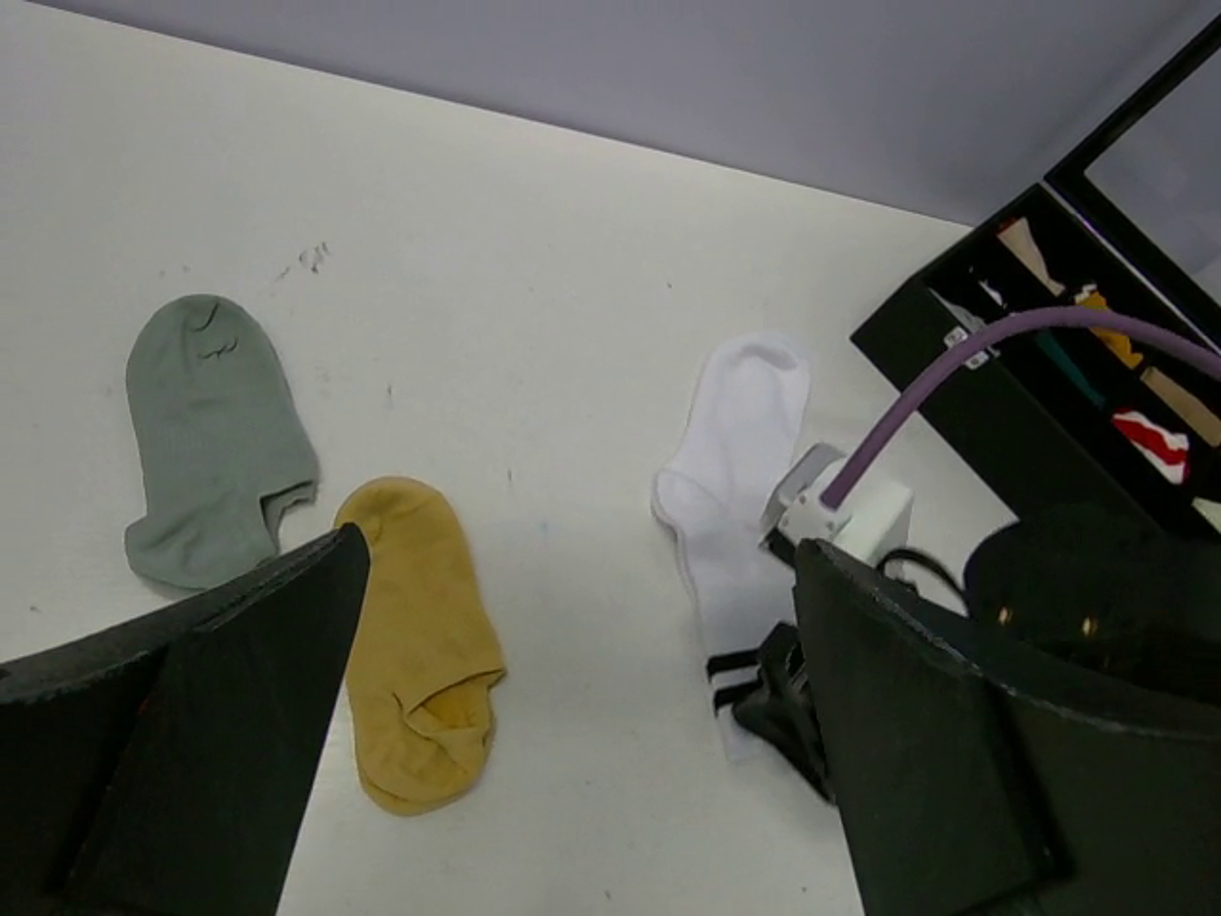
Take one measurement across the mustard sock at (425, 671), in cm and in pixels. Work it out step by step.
Real size: about 15.8 cm
Edge pixels: (412, 482), (435, 805)
Size in pixels = sqrt((435 - 412)^2 + (805 - 482)^2) = 324 px
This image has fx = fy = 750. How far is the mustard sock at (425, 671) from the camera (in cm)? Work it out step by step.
Depth = focal length * real size / size in pixels = 750 * 15.8 / 324 = 36.6 cm
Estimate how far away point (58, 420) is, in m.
0.371
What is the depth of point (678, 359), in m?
0.521
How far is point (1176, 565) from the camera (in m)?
0.205
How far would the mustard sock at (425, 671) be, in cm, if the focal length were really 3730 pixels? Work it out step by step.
Depth = focal length * real size / size in pixels = 3730 * 15.8 / 324 = 181.9 cm
